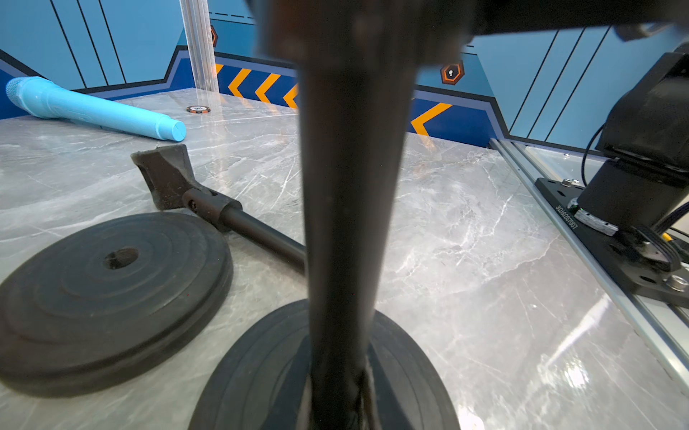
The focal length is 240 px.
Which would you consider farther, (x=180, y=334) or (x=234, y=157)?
(x=234, y=157)

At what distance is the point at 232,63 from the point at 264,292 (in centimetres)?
66.8

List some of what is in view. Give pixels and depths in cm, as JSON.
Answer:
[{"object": "black clip-topped pole", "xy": [223, 215], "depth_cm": 18.2}]

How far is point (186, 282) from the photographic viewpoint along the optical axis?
0.442 ft

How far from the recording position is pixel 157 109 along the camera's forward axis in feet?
1.408

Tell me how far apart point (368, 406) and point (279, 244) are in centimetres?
11.9

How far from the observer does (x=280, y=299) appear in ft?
0.513

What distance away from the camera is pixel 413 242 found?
219 millimetres

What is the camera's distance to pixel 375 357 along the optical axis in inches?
3.21

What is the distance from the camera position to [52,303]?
11.5 cm

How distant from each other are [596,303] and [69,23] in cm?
76.1

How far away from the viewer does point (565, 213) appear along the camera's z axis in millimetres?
285

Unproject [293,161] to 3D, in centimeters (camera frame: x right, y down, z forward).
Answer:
(-5.9, -6.1, 32.1)

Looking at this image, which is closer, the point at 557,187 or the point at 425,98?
the point at 557,187

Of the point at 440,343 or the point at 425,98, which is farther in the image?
the point at 425,98

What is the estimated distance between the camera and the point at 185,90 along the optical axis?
0.565 meters

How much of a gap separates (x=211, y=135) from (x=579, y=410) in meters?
0.446

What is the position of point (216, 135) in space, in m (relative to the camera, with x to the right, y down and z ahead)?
(-0.184, -0.108, 0.366)
